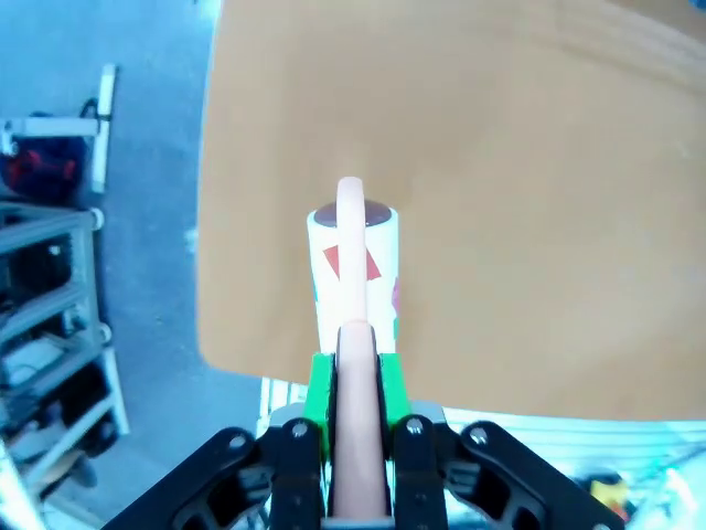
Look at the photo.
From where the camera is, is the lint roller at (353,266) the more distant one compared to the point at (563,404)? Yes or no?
No.
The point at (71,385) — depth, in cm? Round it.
About 131cm.
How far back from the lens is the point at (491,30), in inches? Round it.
Approximately 14in.
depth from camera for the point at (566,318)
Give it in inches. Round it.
The depth is 17in.
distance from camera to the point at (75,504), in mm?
Roughly 1855mm.
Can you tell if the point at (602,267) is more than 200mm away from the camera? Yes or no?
Yes.
